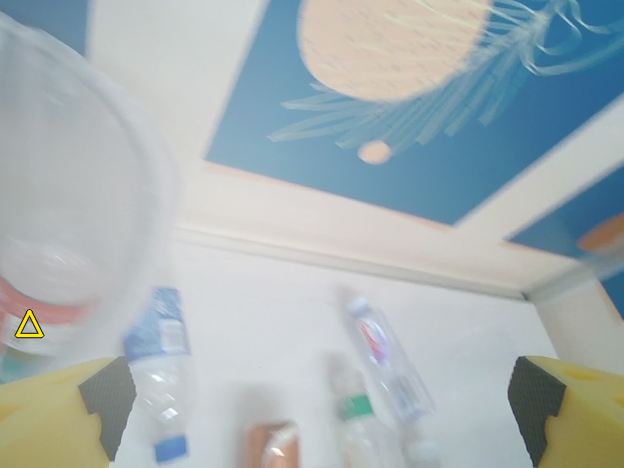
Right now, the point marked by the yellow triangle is 230 mm from the gripper tips.
